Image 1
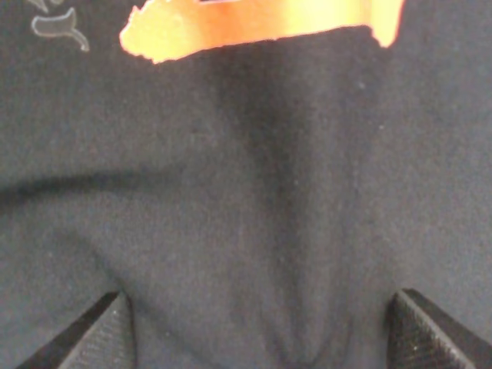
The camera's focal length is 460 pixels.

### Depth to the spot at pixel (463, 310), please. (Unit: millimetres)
104 millimeters

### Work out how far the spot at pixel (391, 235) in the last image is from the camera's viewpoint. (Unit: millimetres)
118 millimeters

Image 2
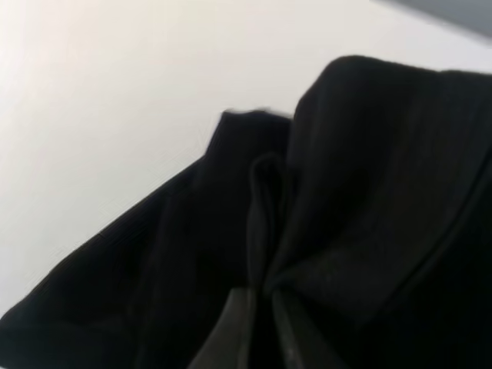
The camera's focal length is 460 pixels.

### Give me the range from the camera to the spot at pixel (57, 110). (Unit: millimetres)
250 millimeters

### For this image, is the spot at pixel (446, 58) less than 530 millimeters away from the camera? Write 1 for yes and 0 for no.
1

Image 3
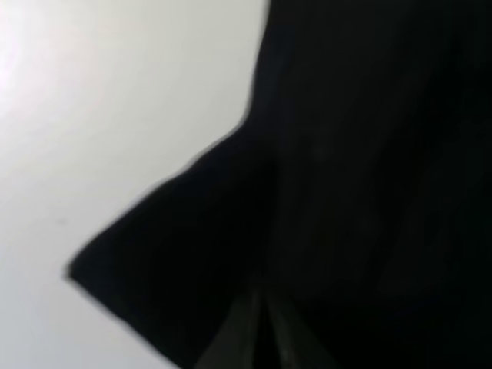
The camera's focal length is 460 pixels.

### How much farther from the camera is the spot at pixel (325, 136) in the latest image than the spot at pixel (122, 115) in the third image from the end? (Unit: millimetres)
73 millimeters

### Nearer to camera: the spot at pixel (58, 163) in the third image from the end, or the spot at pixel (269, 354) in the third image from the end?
the spot at pixel (58, 163) in the third image from the end

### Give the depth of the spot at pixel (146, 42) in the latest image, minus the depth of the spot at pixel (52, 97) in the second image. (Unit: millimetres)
-64 millimeters

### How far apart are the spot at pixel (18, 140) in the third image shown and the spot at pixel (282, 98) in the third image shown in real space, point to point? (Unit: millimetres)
118 millimeters

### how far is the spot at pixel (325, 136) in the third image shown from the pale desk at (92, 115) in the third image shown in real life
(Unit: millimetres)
97 millimeters

